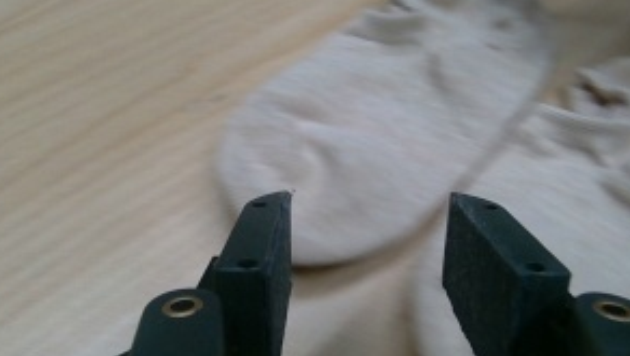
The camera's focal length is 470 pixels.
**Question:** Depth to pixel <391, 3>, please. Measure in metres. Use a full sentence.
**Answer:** The distance from the camera to pixel <391, 3> is 0.23 metres.

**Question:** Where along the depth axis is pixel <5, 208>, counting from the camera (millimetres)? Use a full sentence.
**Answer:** The z-distance from the camera to pixel <5, 208> is 151 millimetres.

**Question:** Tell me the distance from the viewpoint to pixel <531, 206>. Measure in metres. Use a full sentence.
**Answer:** Along the camera's viewing axis, pixel <531, 206> is 0.16 metres out.

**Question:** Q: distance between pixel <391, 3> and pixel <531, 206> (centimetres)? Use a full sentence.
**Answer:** Measured point to point, pixel <391, 3> and pixel <531, 206> are 12 centimetres apart.

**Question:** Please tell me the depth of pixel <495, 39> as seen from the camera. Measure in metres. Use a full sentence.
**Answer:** The estimated depth of pixel <495, 39> from the camera is 0.21 metres.

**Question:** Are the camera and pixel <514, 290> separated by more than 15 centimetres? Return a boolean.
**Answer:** false

